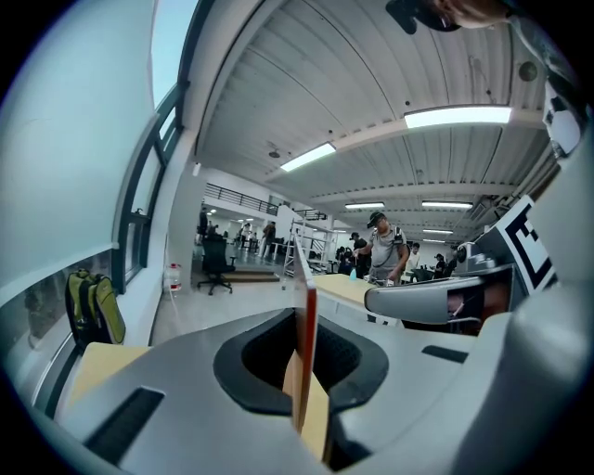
Tell me the distance from the viewpoint to the spot at [355, 200]. Tell me briefly.
13.4 ft or so.
How far off is the spot at [173, 186] from whoever took this picture? Answer in a sentence.
The depth is 5.1 ft.
Tell me how far into the scene the spot at [213, 281] sits, measured from the camera. Tell me briefly.
Roughly 7.6 ft from the viewpoint.
Is the spot at [378, 135] nearer to the camera than the spot at [388, 157], or the other way round? Tell me briefly.
Looks like the spot at [378, 135].
Which object lies further away from the lens, the spot at [276, 276] or the spot at [285, 215]? Answer in a sentence.
I think the spot at [285, 215].
need distance the spot at [213, 281] to the spot at [388, 157]
Tell me briefly.
Best guess: 12.7 ft.
